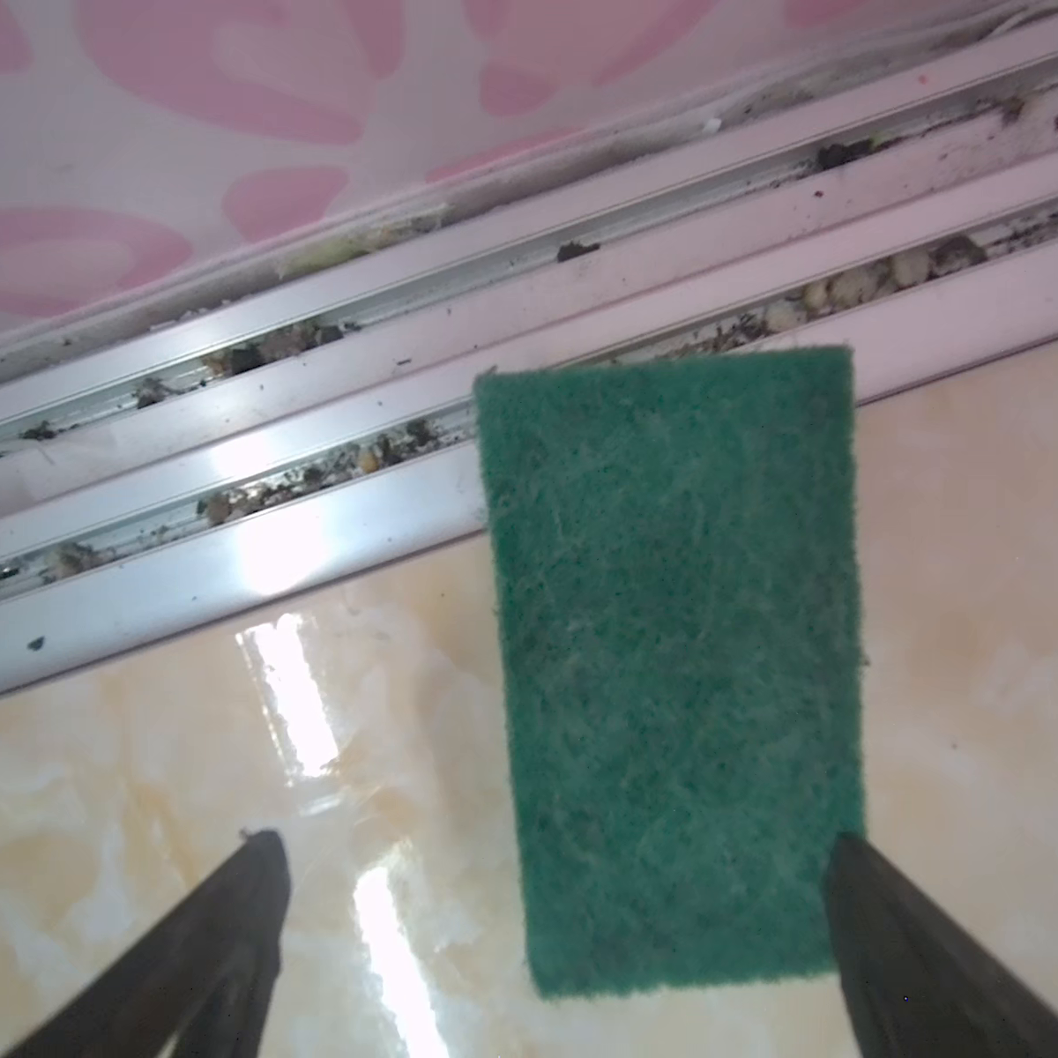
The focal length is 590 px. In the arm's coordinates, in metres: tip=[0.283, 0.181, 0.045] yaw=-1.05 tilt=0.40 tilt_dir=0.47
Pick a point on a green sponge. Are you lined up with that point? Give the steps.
Green sponge: pixel (670, 479)
Where the gripper would land: (544, 801)
Gap right in the picture: about 0.024 m
Gap up in the picture: about 0.058 m
Picture right, in the arm's axes = (cos(yaw), sin(yaw)) = (cos(-1.05), sin(-1.05)) = (0.498, -0.867)
Picture up, in the arm's axes = (-sin(yaw), cos(yaw)) = (0.867, 0.498)
Move = gap right * picture right + gap up * picture up = 0.024 * (0.498, -0.867) + 0.058 * (0.867, 0.498) = (0.062, 0.008) m
Goal = tip + move = (0.283, 0.181) + (0.062, 0.008) = (0.345, 0.189) m
Distance to move = sqrt(0.062^2 + 0.008^2) = 0.063 m
Lined up (within 0.02 m)? 0.063 >= 0.02, so no
